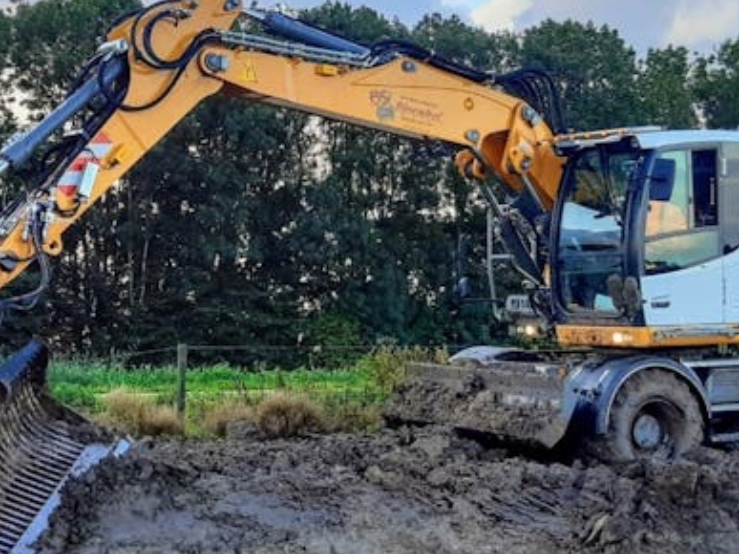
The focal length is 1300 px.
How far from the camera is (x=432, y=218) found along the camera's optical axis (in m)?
32.5

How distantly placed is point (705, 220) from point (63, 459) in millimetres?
5442

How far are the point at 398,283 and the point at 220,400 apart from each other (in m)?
16.8

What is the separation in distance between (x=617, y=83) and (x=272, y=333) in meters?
11.7

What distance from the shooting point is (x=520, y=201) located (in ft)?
38.1

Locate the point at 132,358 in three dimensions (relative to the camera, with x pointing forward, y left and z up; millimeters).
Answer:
(27069, 4975, -1706)

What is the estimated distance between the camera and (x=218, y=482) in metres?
8.47

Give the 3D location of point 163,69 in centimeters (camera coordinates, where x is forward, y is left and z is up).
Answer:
(909, 145, 146)

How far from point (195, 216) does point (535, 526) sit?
70.7 feet

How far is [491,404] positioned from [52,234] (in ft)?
13.6

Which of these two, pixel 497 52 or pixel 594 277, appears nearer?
pixel 594 277

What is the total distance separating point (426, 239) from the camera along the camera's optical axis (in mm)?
32421

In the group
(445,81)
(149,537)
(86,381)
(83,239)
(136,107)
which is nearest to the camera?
(149,537)

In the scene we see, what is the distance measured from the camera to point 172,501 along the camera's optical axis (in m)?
7.96

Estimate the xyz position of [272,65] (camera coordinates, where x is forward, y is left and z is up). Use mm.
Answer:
(9739, 733, 1586)

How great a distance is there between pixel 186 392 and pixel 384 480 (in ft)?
23.3

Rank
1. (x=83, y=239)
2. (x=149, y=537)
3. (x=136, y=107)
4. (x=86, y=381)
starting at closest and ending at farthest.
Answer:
(x=149, y=537), (x=136, y=107), (x=86, y=381), (x=83, y=239)

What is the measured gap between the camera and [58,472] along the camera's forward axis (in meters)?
7.85

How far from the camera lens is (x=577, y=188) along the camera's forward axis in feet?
36.1

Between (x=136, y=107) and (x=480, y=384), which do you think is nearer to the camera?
(x=136, y=107)

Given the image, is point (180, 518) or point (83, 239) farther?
point (83, 239)

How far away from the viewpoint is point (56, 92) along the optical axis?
98.2ft

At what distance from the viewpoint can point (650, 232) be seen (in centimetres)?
1031
